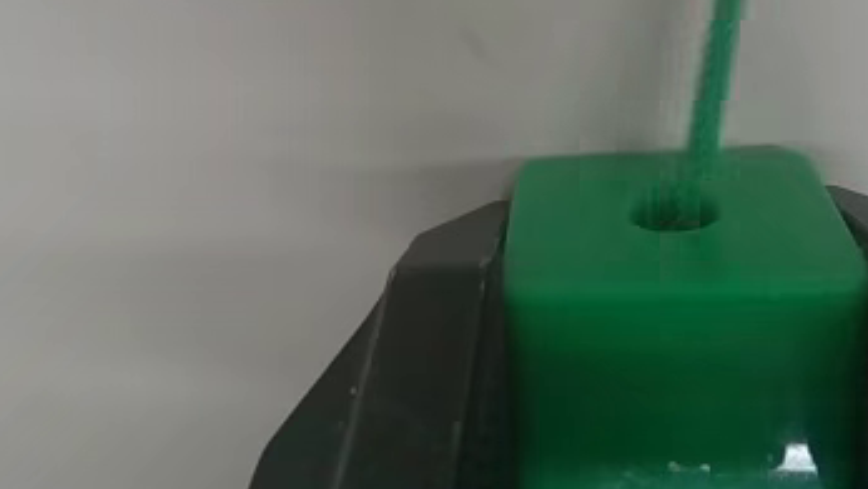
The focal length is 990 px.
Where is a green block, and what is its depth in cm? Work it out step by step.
Pixel: (683, 359)
Endpoints: (514, 369), (858, 361)
Span in the image = √((858 − 514)² + (369 − 361)²) = 344 px
True span ≈ 2.6 cm
Distance = focal length × true span ÷ span in the image = 990 × 2.6 ÷ 344 = 7.5 cm
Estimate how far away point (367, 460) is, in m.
0.061
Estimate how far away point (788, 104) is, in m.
0.094
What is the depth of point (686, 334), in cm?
7.4
